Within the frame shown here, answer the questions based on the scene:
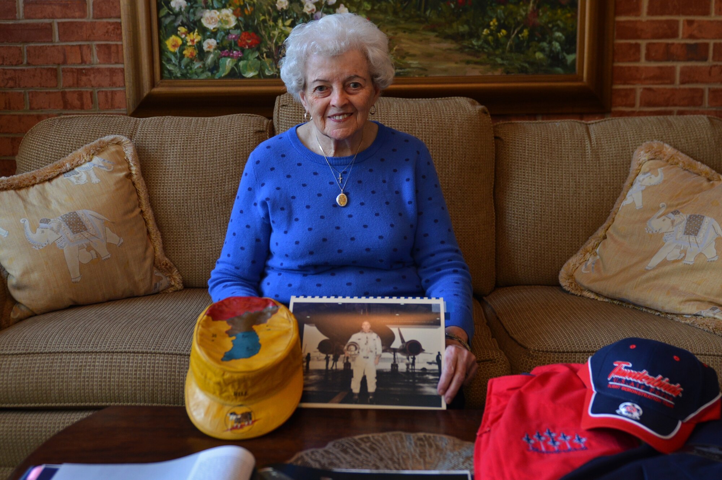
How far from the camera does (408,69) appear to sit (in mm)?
2217

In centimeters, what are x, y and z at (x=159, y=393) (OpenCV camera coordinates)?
(-48, 37, 133)

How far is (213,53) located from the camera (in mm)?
2199

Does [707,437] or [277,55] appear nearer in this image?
[707,437]

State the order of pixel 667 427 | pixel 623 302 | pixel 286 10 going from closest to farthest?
pixel 667 427 → pixel 623 302 → pixel 286 10

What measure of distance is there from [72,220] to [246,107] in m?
0.88

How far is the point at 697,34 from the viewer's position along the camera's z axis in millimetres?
2219

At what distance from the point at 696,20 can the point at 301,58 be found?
1.75 metres

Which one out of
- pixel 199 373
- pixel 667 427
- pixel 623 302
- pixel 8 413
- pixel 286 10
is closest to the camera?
pixel 667 427

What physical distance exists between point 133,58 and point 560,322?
6.03 ft

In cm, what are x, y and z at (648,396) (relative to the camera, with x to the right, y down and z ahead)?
(43, 23, 82)

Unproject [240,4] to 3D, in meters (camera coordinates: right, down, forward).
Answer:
(-0.47, -0.91, 2.15)

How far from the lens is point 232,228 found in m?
1.43

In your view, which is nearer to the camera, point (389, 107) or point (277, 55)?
point (389, 107)

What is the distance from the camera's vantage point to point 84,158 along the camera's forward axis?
169 cm

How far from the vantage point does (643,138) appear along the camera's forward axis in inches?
72.0

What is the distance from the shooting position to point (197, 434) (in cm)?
93

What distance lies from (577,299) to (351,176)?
794 millimetres

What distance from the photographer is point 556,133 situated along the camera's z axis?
1.88 meters

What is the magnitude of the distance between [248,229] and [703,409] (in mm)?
1023

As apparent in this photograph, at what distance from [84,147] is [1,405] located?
0.78 meters

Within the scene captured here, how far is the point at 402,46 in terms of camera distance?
2203 mm
